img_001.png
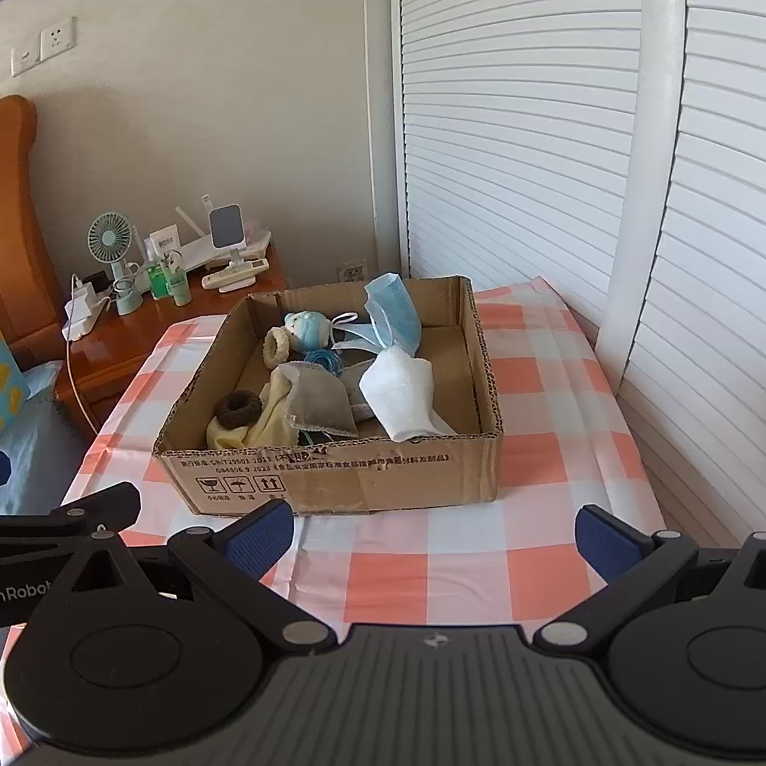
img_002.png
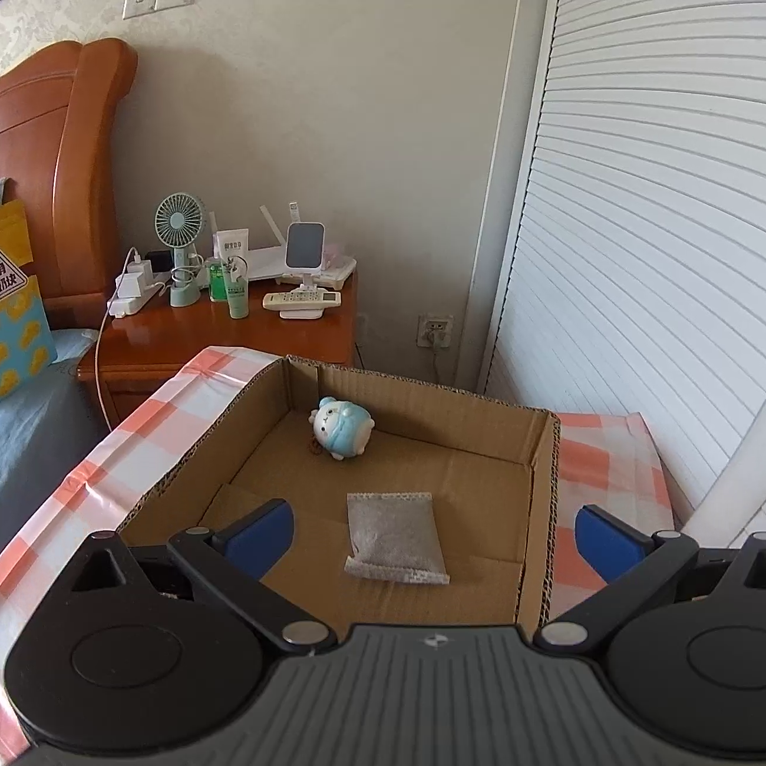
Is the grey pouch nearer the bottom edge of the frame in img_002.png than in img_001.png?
yes
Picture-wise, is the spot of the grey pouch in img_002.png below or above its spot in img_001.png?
below
